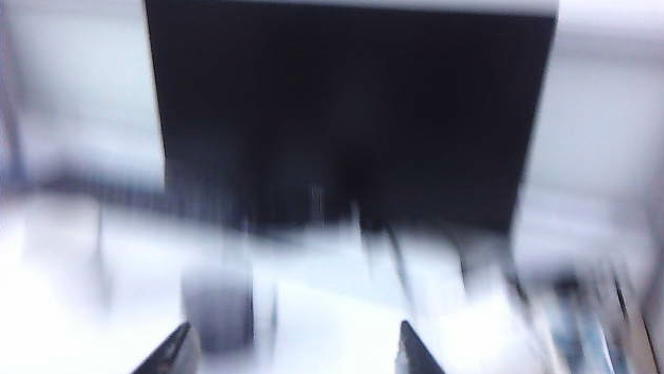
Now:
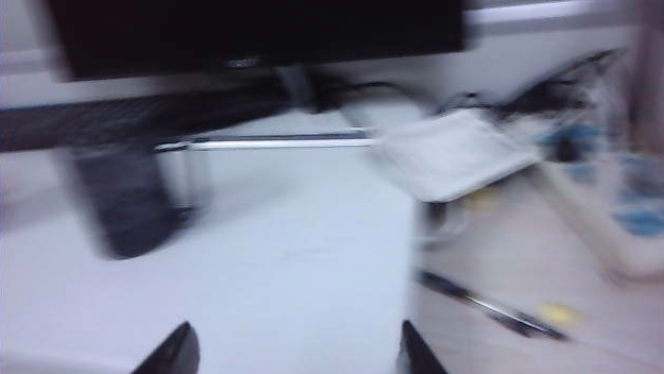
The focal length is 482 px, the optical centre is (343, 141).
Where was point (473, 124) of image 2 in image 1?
[508, 320]
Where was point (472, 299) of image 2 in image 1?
out of view
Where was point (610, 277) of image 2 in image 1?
out of view
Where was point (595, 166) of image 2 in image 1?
out of view
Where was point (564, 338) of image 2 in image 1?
out of view
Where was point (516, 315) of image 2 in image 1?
out of view
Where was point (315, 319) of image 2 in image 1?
out of view
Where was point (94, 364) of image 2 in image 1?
out of view
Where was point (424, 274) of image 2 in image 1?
out of view
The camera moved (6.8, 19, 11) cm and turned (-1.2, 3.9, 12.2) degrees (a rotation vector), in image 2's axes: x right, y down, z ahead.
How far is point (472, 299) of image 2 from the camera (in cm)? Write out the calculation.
Match in image 1: out of view, so can't triangulate
Depth by eye ≈ 39.4 cm
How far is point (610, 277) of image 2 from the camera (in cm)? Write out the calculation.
Match in image 1: out of view, so can't triangulate
Depth by eye ≈ 40.0 cm
